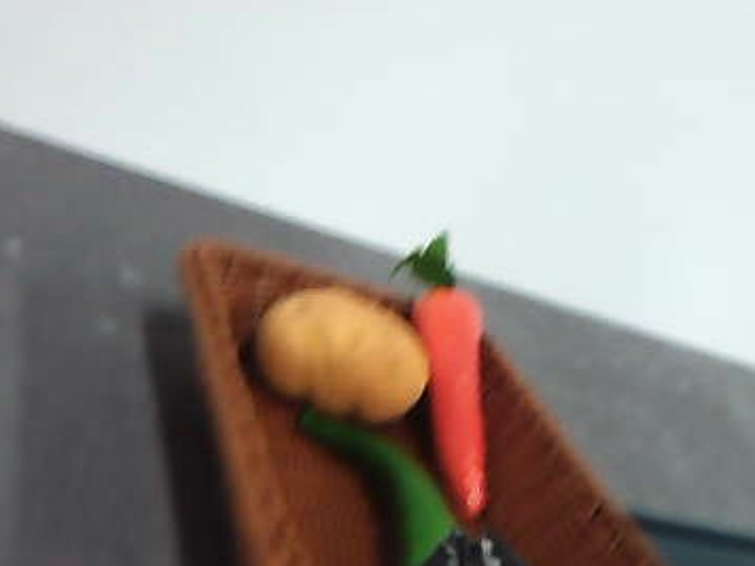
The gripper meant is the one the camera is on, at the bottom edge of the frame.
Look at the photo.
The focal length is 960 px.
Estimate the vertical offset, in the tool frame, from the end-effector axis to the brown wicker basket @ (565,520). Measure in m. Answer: down by 0.156 meters
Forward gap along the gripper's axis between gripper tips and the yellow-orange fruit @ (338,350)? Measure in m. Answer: approximately 0.338 meters
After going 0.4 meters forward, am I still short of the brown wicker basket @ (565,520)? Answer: no
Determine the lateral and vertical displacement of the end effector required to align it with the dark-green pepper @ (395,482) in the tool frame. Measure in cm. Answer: left by 3.5 centimeters, then down by 13.2 centimeters
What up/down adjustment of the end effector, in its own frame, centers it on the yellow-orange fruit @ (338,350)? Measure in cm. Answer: down by 8.7 centimeters
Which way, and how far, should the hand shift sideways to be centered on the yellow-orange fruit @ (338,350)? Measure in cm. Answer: left by 6.7 centimeters
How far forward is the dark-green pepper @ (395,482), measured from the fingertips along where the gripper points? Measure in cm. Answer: approximately 28.3 centimeters
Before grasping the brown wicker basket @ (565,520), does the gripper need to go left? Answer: no
